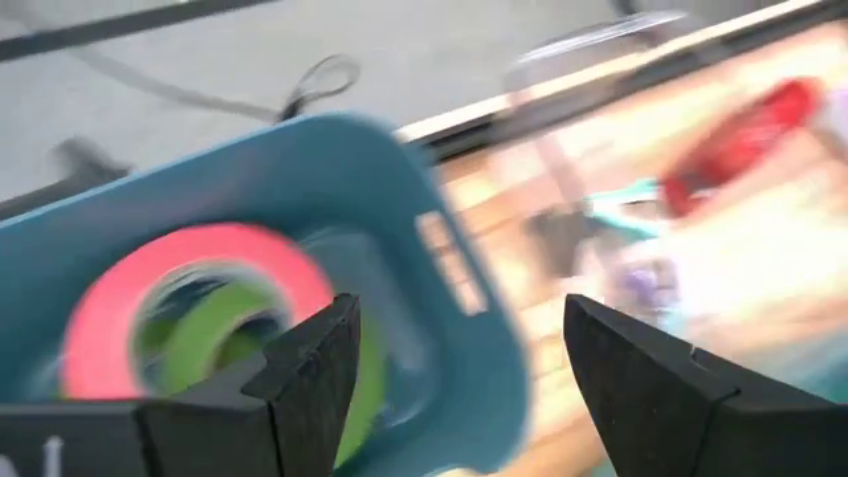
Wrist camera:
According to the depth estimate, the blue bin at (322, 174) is 24.8 cm from the camera.
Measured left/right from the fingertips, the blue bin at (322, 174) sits 7.1 cm left.
